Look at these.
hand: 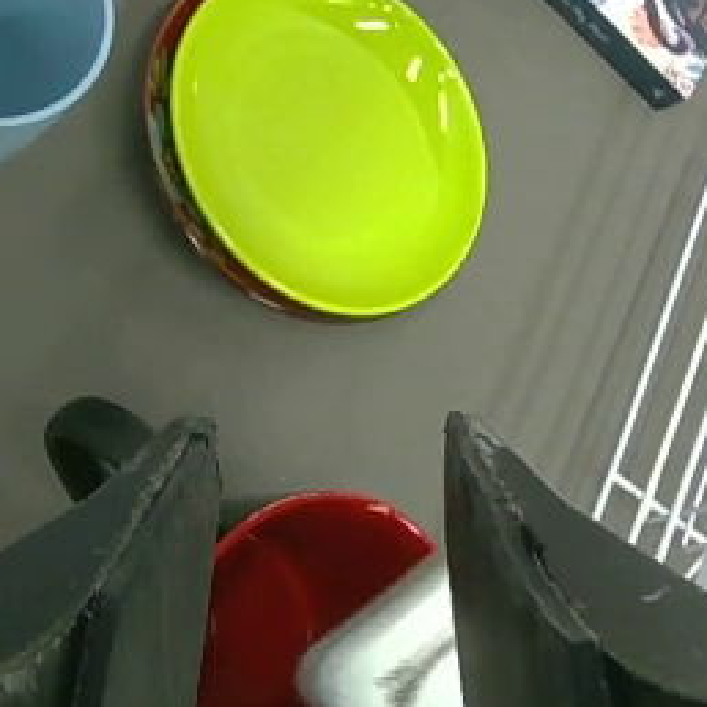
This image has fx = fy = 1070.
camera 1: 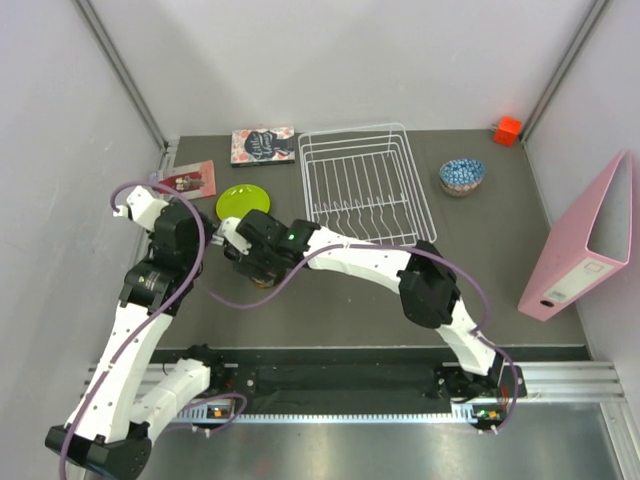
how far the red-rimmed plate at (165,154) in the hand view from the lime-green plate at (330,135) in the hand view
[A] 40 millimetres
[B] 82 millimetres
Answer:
[B] 82 millimetres
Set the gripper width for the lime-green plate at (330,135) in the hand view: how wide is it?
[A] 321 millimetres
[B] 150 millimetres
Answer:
[B] 150 millimetres
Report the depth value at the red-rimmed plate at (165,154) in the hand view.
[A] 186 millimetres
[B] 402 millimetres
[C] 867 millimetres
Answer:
[B] 402 millimetres
